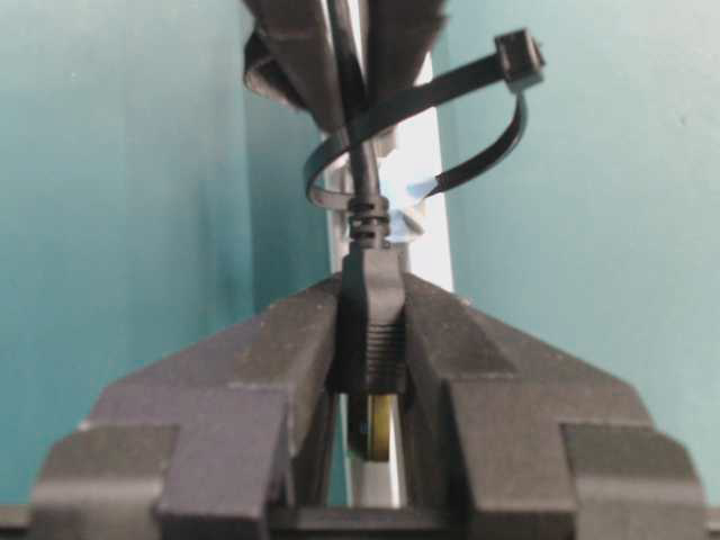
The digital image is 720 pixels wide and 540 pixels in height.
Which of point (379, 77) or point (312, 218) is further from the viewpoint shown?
point (312, 218)

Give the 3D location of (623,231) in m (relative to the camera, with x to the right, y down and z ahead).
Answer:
(0.080, -0.010, 0.206)

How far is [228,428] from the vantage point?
0.07 meters

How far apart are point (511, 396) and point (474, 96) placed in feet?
0.49

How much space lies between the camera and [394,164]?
17.3 cm

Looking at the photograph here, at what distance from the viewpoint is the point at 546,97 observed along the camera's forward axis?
21.2cm

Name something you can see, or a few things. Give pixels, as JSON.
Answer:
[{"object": "wire", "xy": [362, 169]}]

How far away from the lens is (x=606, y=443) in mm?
69

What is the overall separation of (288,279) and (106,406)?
128 millimetres

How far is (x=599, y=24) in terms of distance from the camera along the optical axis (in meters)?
0.22

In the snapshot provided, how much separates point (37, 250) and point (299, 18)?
0.380 feet

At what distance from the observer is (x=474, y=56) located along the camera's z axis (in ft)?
0.70

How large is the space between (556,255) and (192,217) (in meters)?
0.10

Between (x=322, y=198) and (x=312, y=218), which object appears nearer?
(x=322, y=198)

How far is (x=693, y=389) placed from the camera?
0.20 meters

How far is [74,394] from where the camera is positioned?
19.5 cm

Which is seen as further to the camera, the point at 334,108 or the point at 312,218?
the point at 312,218

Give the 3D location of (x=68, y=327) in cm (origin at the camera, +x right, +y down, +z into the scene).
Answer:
(-7.7, 1.7, 19.8)
